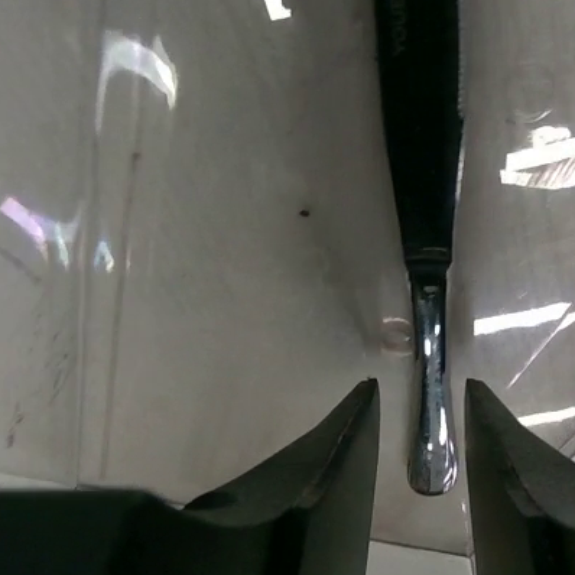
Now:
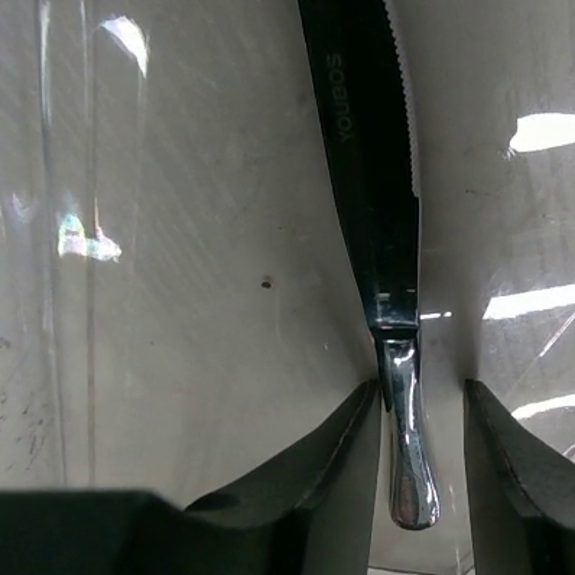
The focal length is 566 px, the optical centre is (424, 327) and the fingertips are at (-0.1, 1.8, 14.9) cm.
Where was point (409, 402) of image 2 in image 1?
[434, 350]
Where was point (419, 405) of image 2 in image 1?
[444, 356]
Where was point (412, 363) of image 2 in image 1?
[438, 310]
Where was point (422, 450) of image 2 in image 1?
[443, 401]
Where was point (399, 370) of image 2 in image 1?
[427, 312]
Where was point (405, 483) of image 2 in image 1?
[424, 440]
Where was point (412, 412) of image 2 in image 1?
[437, 361]
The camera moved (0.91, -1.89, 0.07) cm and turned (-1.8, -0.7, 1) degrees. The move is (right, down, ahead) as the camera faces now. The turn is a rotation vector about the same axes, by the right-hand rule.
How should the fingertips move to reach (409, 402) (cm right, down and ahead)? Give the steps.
Same point in image 1: (434, 350)
Lens distortion: small
Without the rotation = (434, 350) rotated by (1.8, 0.7, -1) degrees = (441, 332)
Parallax in y = 332 - 402 = -70 px
Pixels from centre = 332 - 327 = 5 px
Depth = (focal length * move down - pixels from centre * move ahead) / parallax = (566 * (-1.89) - 5 * 0.07) / (-70) = (-1069.74 - 0.35) / (-70) = -1070.09 / (-70) = 15.3 cm
Right of the camera = (x - centre x) * depth / focal length = (409 - 424) * 15.3 / 566 = -0.4 cm
Down from the camera = (y - centre y) * depth / focal length = (402 - 327) * 15.3 / 566 = 2.0 cm
From the fingertips = (right, down, depth) - fingertips = (-0.4, 2.0, 15.3) - (-0.1, 1.8, 14.9) = (-0.3, 0.2, 0.4) cm
Between the fingers? yes
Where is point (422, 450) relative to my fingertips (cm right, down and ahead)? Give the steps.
Same point in image 1: (443, 401)
Lens distortion: small
Without the rotation = (443, 401) rotated by (1.8, 0.7, -1) degrees = (451, 383)
Parallax in y = 383 - 450 = -67 px
Pixels from centre = 383 - 327 = 56 px
Depth = (focal length * move down - pixels from centre * move ahead) / parallax = (566 * (-1.89) - 56 * 0.07) / (-67) = (-1069.74 - 3.92) / (-67) = -1073.66 / (-67) = 16.0 cm
Right of the camera = (x - centre x) * depth / focal length = (422 - 424) * 16.0 / 566 = -0.1 cm
Down from the camera = (y - centre y) * depth / focal length = (450 - 327) * 16.0 / 566 = 3.5 cm
From the fingertips = (right, down, depth) - fingertips = (-0.1, 3.5, 16.0) - (-0.1, 1.8, 14.9) = (0.0, 1.7, 1.1) cm
Between the fingers? no
